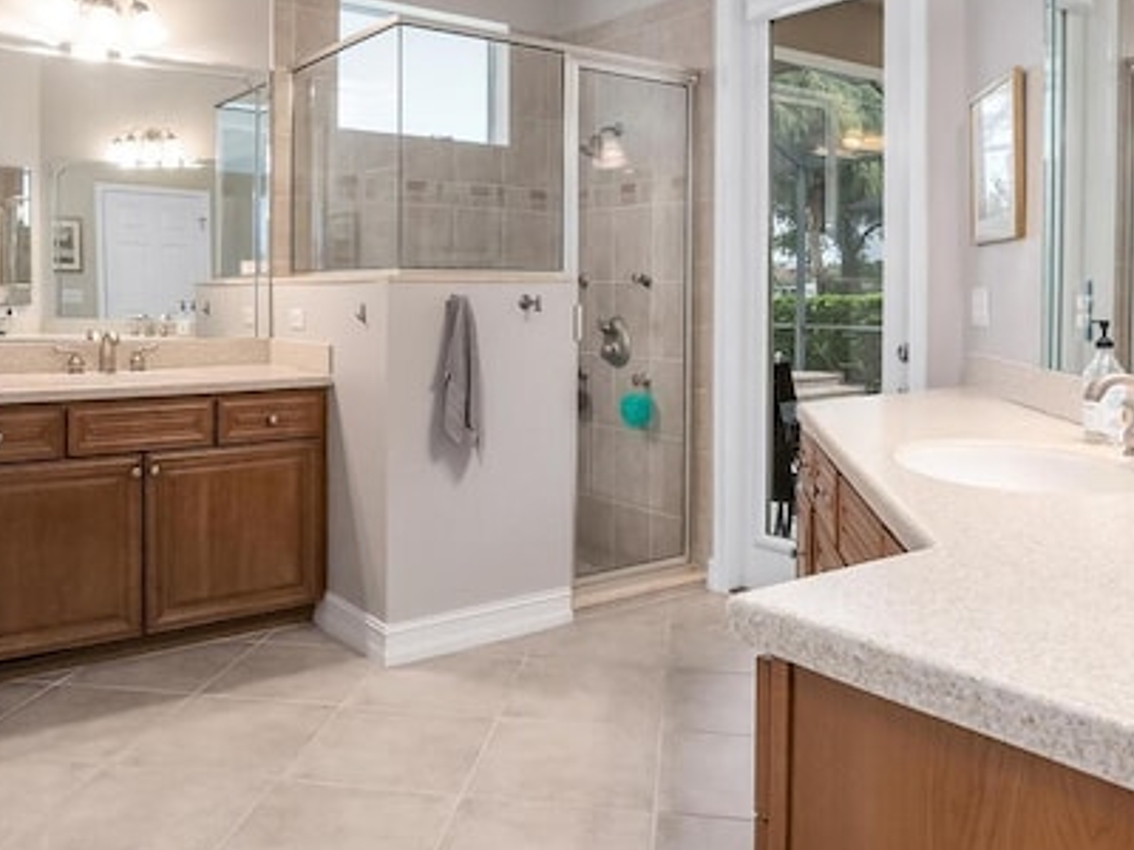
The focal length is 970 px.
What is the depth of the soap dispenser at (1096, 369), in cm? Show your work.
Edges: (1101, 318), (1101, 441)
True span ~ 22.3 cm
Span in pixels = 441 - 318 = 123 px
Depth = focal length * true span / span in pixels = 970 * 22.3 / 123 = 175.9 cm
